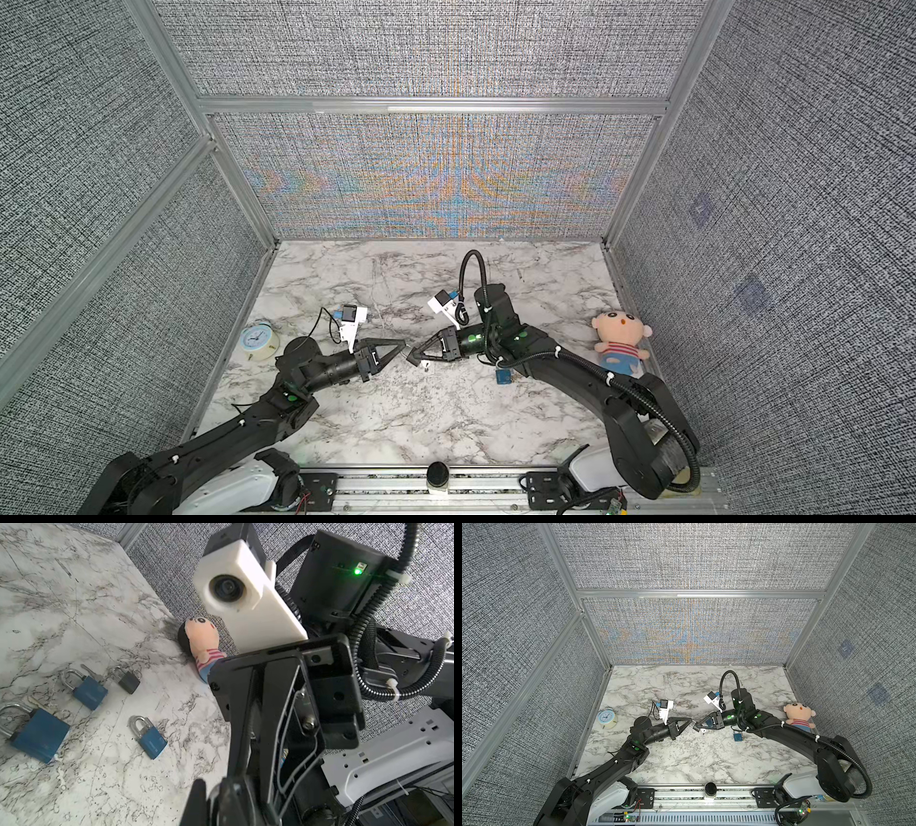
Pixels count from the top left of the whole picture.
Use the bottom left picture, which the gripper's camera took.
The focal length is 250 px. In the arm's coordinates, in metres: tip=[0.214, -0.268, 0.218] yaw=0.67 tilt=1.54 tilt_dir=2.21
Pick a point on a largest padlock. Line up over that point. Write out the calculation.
Largest padlock: pixel (39, 732)
Spot straight below the gripper: (208, 795)
Error right in the image ~ -0.046 m
Error up in the image ~ 0.135 m
Image right, in the arm's axes = (cos(yaw), sin(yaw)) = (cos(0.67), sin(0.67)) = (0.784, 0.621)
Image up, in the arm's axes = (-sin(yaw), cos(yaw)) = (-0.621, 0.784)
Move = error right * image right + error up * image up = -0.046 * (0.784, 0.621) + 0.135 * (-0.621, 0.784) = (-0.120, 0.077) m
New position = tip + move = (0.214, -0.268) + (-0.120, 0.077) = (0.094, -0.191) m
Distance to move = sqrt((-0.120)**2 + 0.077**2) = 0.143 m
Lined up to begin with (within 0.02 m)? 0.143 >= 0.02, so no
